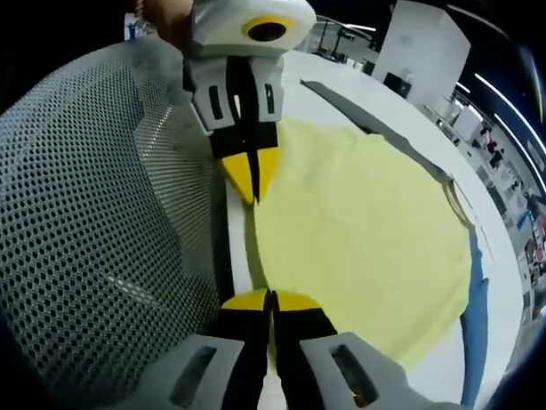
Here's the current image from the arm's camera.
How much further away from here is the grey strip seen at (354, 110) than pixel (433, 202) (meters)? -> about 0.157 m
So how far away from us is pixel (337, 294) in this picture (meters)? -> about 0.129 m
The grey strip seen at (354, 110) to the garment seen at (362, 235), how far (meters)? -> about 0.357 m
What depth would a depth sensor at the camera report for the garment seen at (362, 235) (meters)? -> about 0.167 m
